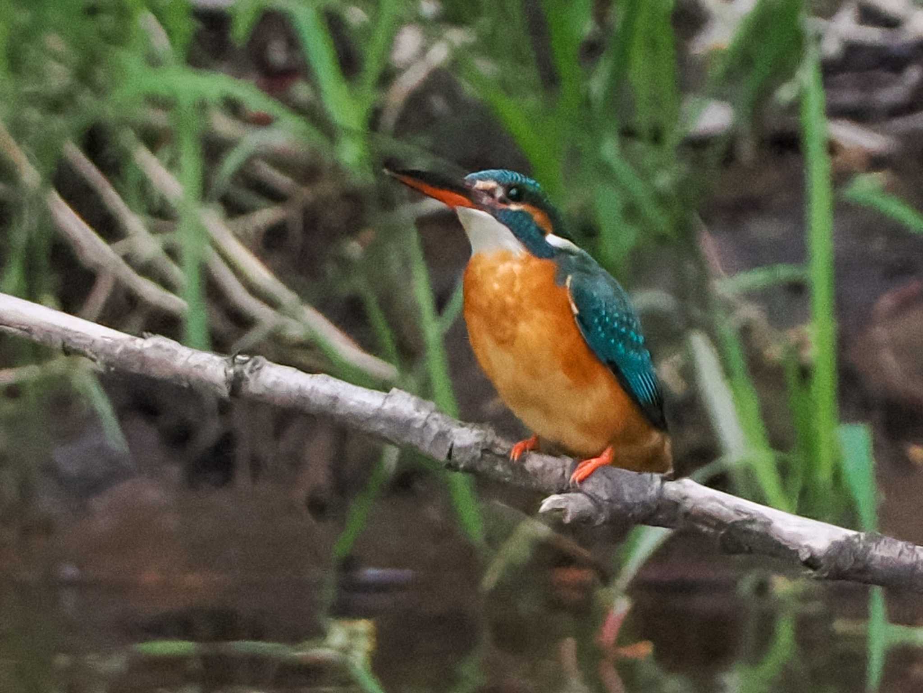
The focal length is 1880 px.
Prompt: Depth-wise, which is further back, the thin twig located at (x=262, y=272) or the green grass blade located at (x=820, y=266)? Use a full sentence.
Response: Of the pair the thin twig located at (x=262, y=272) and the green grass blade located at (x=820, y=266), the one farther out is the thin twig.

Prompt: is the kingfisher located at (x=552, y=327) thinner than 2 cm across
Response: no

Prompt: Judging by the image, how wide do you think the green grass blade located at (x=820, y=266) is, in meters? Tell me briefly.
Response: The green grass blade located at (x=820, y=266) measures 0.01 m across.

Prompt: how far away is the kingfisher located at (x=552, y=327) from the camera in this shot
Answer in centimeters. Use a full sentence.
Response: Relative to the camera, the kingfisher located at (x=552, y=327) sits at a depth of 64 cm.

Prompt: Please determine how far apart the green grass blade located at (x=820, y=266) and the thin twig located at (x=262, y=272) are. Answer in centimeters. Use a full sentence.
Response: The actual distance between the green grass blade located at (x=820, y=266) and the thin twig located at (x=262, y=272) is close to 30 cm.

